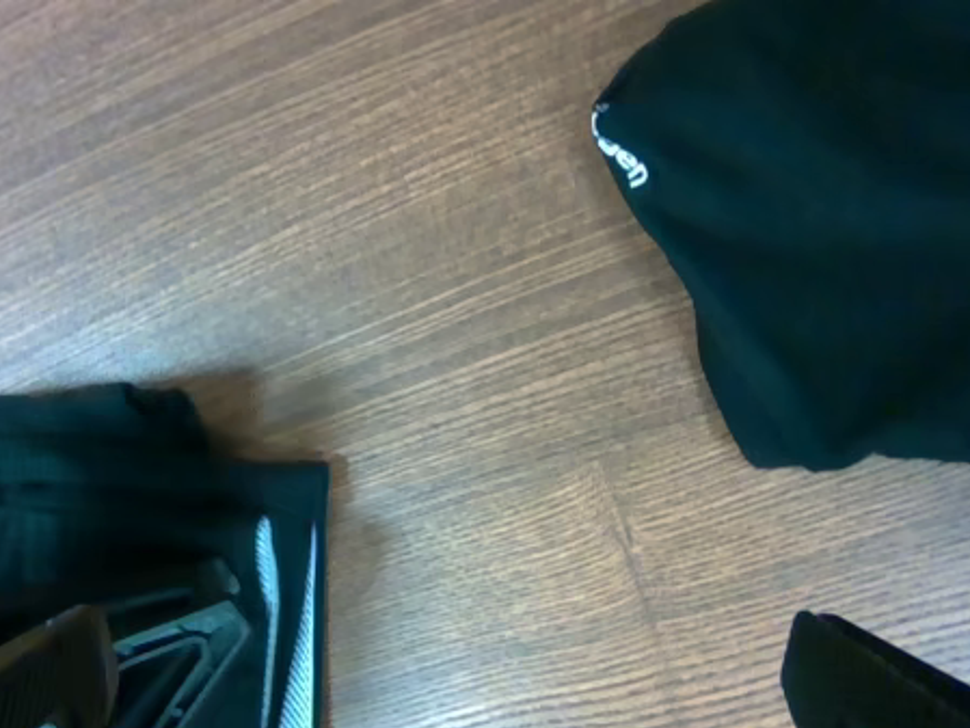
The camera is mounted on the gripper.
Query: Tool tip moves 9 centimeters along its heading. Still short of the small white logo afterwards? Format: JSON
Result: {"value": true}
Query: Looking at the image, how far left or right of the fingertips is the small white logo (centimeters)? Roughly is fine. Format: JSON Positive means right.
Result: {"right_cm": 5}
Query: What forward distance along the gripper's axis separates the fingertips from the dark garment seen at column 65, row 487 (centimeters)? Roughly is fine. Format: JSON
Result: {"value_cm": 13}
